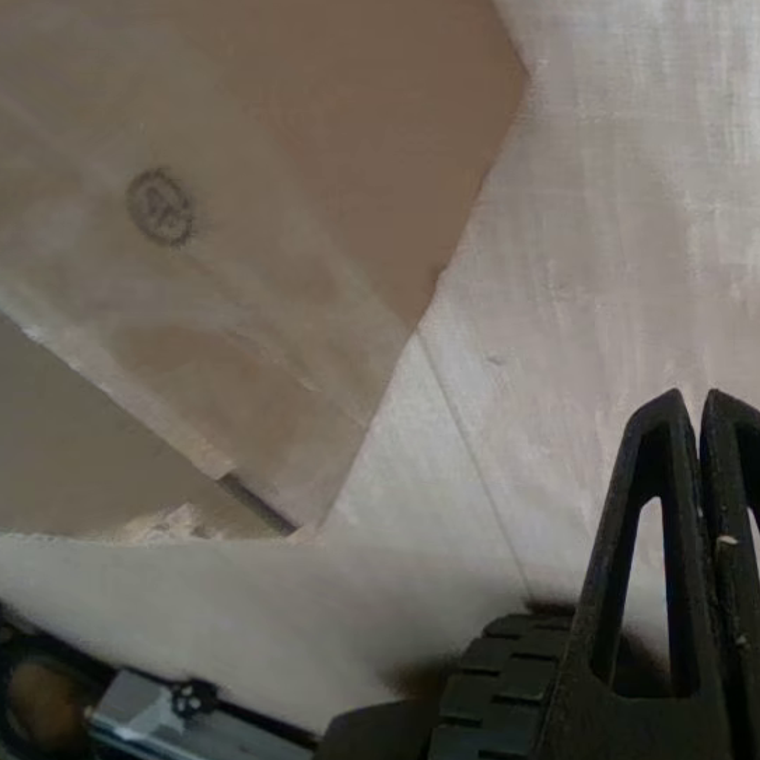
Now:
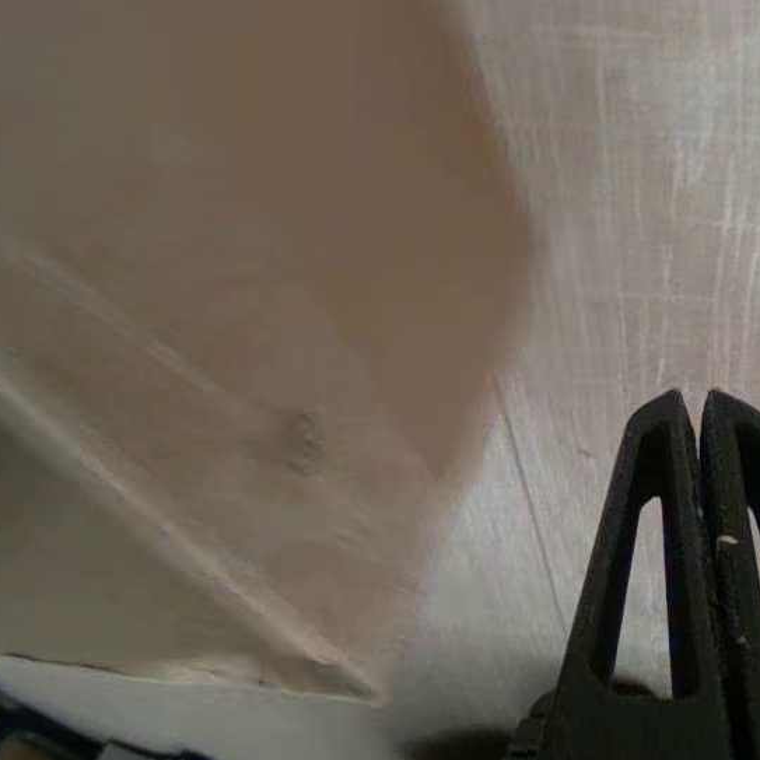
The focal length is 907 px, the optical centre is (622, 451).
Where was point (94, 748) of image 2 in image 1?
[109, 673]
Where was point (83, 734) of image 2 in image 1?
[98, 659]
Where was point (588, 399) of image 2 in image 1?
[489, 304]
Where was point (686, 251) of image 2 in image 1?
[551, 142]
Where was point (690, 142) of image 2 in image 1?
[532, 22]
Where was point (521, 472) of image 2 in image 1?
[441, 384]
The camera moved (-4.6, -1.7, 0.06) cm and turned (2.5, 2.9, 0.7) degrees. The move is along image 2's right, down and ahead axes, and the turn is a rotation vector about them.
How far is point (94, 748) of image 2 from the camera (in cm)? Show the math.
In image 1: (109, 673)
Lens distortion: small
Without the rotation = (109, 673) rotated by (-2.5, -2.9, -0.7) degrees = (43, 730)
Parallax in x = 43 - 94 = -51 px
Pixels from centre = 43 - 622 = -579 px
Depth = (focal length · move right - pixels from centre · move ahead) / parallax = (907 · (-4.6) - (-579) · 0.06) / (-51) = (-4172.2 - (-34.74)) / (-51) = -4137.46 / (-51) = 81.1 cm
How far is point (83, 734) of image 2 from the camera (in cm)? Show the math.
In image 1: (98, 659)
Lens distortion: small
Without the rotation = (98, 659) rotated by (-2.5, -2.9, -0.7) degrees = (31, 715)
Parallax in x = 31 - 83 = -52 px
Pixels from centre = 31 - 622 = -591 px
Depth = (focal length · move right - pixels from centre · move ahead) / parallax = (907 · (-4.6) - (-591) · 0.06) / (-52) = (-4172.2 - (-35.46)) / (-52) = -4136.74 / (-52) = 79.6 cm
